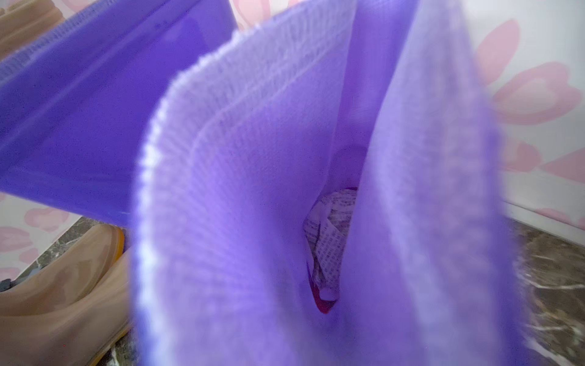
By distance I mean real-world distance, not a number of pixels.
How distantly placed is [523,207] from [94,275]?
2.025 ft

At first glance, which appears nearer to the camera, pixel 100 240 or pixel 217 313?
pixel 217 313

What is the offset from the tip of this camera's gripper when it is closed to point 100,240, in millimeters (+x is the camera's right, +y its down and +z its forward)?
(-314, 37, 243)

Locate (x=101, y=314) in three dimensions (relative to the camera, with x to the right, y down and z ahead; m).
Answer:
(-0.237, 0.153, 0.256)

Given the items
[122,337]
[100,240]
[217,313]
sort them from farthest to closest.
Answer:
[100,240] → [122,337] → [217,313]

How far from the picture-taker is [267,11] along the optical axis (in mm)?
295

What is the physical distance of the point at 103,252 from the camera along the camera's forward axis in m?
0.331

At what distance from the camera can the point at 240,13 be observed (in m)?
0.326

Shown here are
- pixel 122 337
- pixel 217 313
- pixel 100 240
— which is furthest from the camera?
pixel 100 240

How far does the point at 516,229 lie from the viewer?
249mm

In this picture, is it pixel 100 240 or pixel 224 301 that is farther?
pixel 100 240

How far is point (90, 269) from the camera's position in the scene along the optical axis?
0.316m

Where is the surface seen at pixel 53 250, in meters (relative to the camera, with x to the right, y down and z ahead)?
(-0.467, 0.122, 0.402)

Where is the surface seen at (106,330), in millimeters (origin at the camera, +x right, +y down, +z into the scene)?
(-235, 175, 261)

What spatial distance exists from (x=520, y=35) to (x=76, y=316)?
523 mm

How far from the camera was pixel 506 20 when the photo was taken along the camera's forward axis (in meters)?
0.171

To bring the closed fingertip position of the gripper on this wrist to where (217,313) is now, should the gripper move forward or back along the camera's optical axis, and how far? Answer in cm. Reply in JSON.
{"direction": "back", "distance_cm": 5.8}

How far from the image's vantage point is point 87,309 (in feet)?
0.815

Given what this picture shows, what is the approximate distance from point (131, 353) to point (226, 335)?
0.365 metres

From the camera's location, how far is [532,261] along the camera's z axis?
0.230 metres

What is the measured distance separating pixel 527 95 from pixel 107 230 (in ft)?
1.915

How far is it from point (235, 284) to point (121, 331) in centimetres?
36.0

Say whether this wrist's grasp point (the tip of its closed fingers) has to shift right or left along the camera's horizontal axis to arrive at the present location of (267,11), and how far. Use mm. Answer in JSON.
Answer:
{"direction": "left", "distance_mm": 32}

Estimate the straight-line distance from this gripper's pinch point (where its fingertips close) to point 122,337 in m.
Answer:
0.343

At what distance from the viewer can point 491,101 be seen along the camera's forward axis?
0.705ft

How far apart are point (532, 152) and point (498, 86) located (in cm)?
8.7
